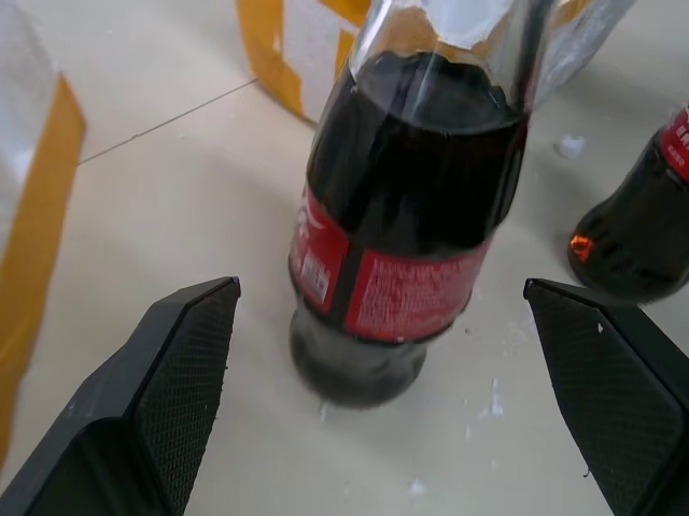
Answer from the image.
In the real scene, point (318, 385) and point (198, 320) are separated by 10.2 cm, point to point.
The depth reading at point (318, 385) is 17.2 cm.
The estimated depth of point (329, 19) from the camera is 19.8 cm.
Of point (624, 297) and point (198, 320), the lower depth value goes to point (198, 320).
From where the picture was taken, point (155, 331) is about 7.1 cm away.
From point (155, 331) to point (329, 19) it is 18.0 cm.
